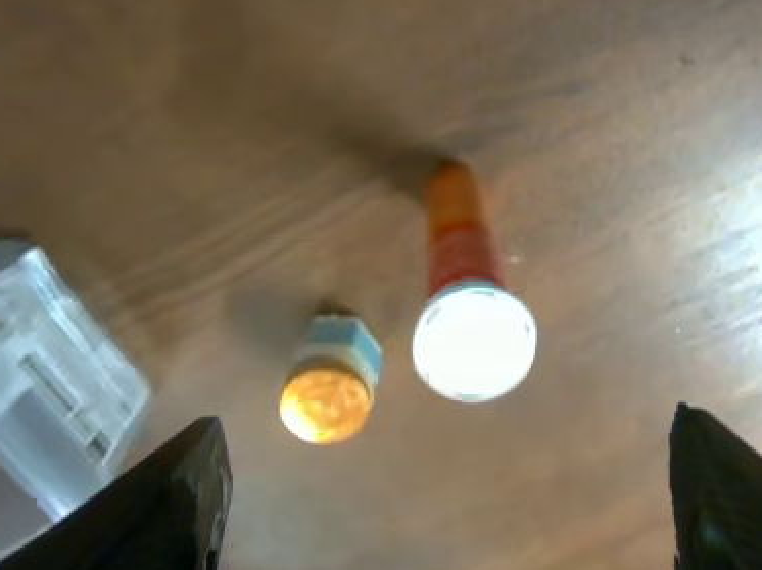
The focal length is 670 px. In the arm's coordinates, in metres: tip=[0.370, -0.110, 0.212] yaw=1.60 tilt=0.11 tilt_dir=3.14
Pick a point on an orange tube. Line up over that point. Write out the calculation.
Orange tube: pixel (468, 282)
Spot straight below the gripper: (424, 136)
Error right in the picture ≈ 0.014 m
Error up in the picture ≈ -0.016 m
Picture right, in the arm's axes = (cos(yaw), sin(yaw)) = (cos(1.60), sin(1.60)) = (-0.029, 1.000)
Picture up, in the arm's axes = (-sin(yaw), cos(yaw)) = (-1.000, -0.029)
Move = error right × picture right + error up × picture up = 0.014 × (-0.029, 1.000) + (-0.016) × (-1.000, -0.029) = (0.016, 0.014) m
Target = tip + move = (0.370, -0.110) + (0.016, 0.014) = (0.386, -0.096) m
Length of the move = √(0.016² + 0.014²) = 0.021 m
Lined up before the move (within 0.02 m)? 0.021 ≥ 0.02, so no
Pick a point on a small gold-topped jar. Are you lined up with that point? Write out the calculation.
Small gold-topped jar: pixel (329, 381)
Spot straight below the gripper: (424, 136)
Error right in the picture ≈ -0.040 m
Error up in the picture ≈ -0.099 m
Picture right, in the arm's axes = (cos(yaw), sin(yaw)) = (cos(1.60), sin(1.60)) = (-0.029, 1.000)
Picture up, in the arm's axes = (-sin(yaw), cos(yaw)) = (-1.000, -0.029)
Move = error right × picture right + error up × picture up = -0.040 × (-0.029, 1.000) + (-0.099) × (-1.000, -0.029) = (0.100, -0.037) m
Target = tip + move = (0.370, -0.110) + (0.100, -0.037) = (0.470, -0.147) m
Length of the move = √(0.100² + (-0.037)²) = 0.107 m
Lined up (within 0.02 m)? 0.107 ≥ 0.02, so no
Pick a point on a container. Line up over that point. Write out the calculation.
Container: pixel (84, 381)
Spot straight below the gripper: (424, 136)
Error right in the picture ≈ -0.151 m
Error up in the picture ≈ -0.104 m
Picture right, in the arm's axes = (cos(yaw), sin(yaw)) = (cos(1.60), sin(1.60)) = (-0.029, 1.000)
Picture up, in the arm's axes = (-sin(yaw), cos(yaw)) = (-1.000, -0.029)
Move = error right × picture right + error up × picture up = -0.151 × (-0.029, 1.000) + (-0.104) × (-1.000, -0.029) = (0.108, -0.148) m
Target = tip + move = (0.370, -0.110) + (0.108, -0.148) = (0.478, -0.258) m
Length of the move = √(0.108² + (-0.148)²) = 0.183 m
Lined up before the move (within 0.02 m)? 0.183 ≥ 0.02, so no
